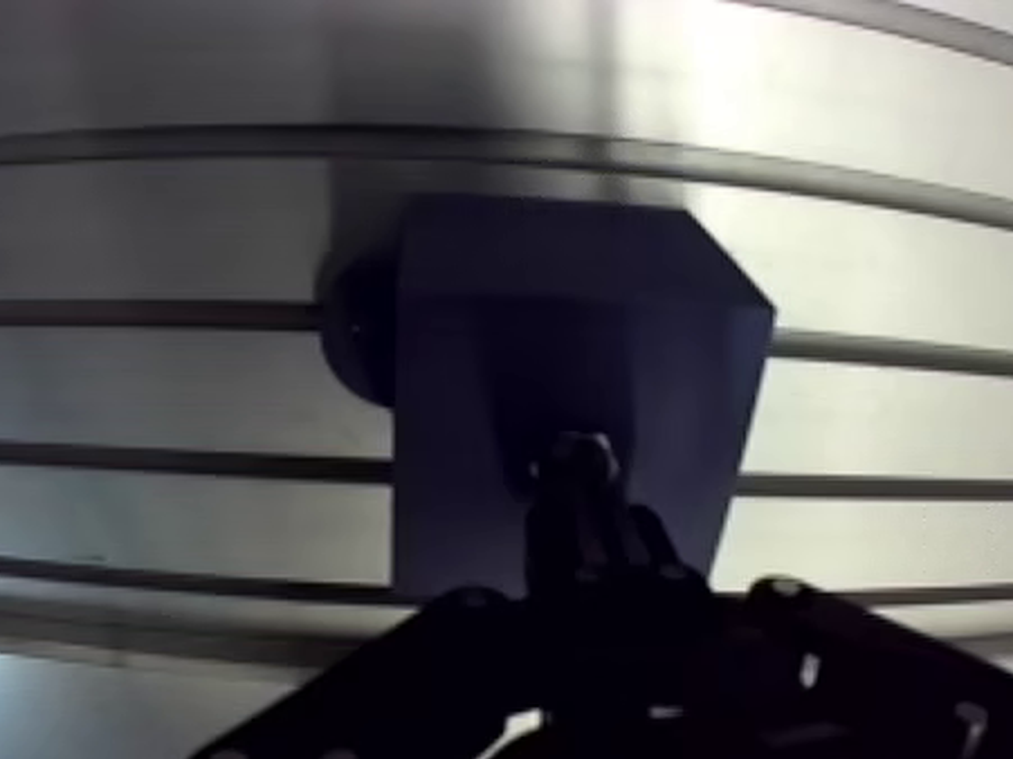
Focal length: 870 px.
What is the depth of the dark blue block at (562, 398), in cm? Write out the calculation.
Physical size ≈ 7.2 cm
Edge pixels: (395, 396), (752, 401)
Apparent size = sqrt((752 - 395)^2 + (401 - 396)^2) = 357 px
Distance = focal length * physical size / apparent size = 870 * 7.2 / 357 = 17.5 cm
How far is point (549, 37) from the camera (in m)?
0.196
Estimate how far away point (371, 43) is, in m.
0.197
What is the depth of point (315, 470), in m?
0.267
